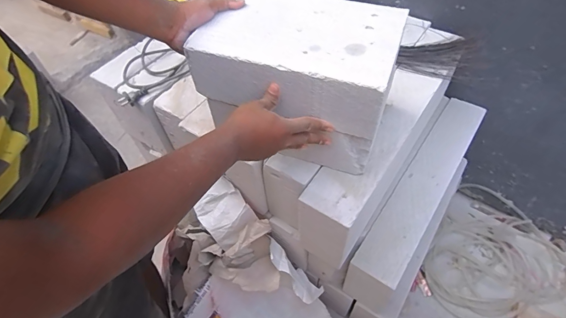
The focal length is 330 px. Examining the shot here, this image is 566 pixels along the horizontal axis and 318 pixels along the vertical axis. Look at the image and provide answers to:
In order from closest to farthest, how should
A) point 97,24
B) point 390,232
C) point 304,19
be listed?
point 304,19 < point 390,232 < point 97,24

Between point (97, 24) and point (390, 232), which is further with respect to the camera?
point (97, 24)

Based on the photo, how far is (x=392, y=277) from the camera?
0.65 metres

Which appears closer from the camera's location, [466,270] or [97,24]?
[466,270]

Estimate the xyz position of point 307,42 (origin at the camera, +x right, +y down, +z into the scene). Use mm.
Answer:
(35, -170, 489)

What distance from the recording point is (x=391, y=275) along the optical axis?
65.8 centimetres

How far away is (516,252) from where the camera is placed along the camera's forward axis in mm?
1029

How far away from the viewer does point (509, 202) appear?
3.492ft

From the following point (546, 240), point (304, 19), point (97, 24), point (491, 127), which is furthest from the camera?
point (97, 24)

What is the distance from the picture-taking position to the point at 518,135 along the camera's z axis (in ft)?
2.98

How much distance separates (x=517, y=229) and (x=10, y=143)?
4.309 ft

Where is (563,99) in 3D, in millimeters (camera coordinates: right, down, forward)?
(655, -139, 778)

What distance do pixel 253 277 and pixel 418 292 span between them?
575mm

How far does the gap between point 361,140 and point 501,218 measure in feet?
2.95

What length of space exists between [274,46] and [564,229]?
107.5cm

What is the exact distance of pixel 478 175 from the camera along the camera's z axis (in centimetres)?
107.7

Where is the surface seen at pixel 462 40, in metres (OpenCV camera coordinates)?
(0.415, -0.273, 0.774)

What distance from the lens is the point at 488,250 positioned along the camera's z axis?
1050 millimetres

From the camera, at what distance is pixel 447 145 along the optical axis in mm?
857

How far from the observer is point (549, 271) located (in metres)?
0.98

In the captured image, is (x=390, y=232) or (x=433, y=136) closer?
(x=390, y=232)

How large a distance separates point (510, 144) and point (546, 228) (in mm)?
332

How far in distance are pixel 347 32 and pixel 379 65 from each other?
9.2cm
